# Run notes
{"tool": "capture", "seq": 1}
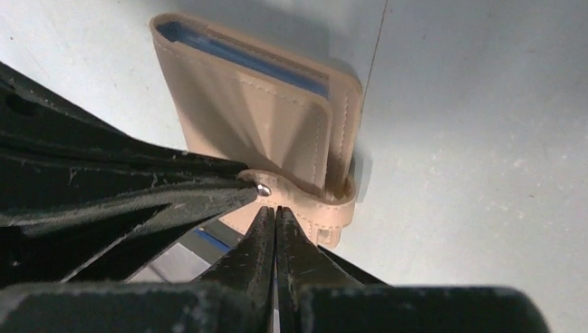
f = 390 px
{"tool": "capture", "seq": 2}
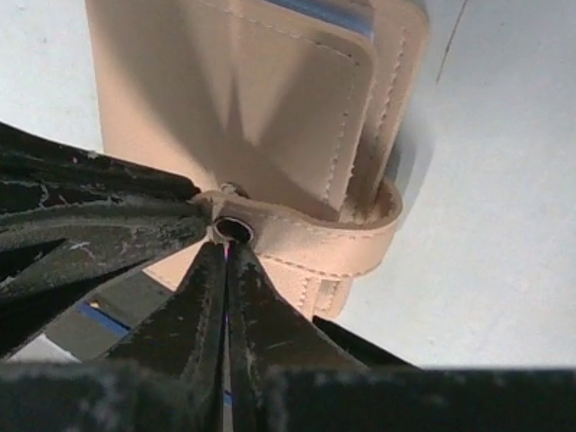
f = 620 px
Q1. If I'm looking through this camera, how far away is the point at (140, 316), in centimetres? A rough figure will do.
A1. 26 cm

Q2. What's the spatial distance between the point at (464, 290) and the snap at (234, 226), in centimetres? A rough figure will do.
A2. 6 cm

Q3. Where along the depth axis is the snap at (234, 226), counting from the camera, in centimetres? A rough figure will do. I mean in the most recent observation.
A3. 14 cm

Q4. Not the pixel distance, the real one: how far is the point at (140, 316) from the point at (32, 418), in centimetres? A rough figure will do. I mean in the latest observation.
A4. 23 cm

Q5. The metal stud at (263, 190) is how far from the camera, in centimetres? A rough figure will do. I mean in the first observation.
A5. 16 cm

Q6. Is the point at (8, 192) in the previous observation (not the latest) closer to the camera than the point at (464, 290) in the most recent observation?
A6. Yes

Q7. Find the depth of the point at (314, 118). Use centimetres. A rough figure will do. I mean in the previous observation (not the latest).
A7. 12 cm

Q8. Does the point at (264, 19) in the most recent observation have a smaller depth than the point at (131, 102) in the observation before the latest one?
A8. Yes

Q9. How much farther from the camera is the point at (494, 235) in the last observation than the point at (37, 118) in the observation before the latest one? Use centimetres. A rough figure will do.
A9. 4 cm

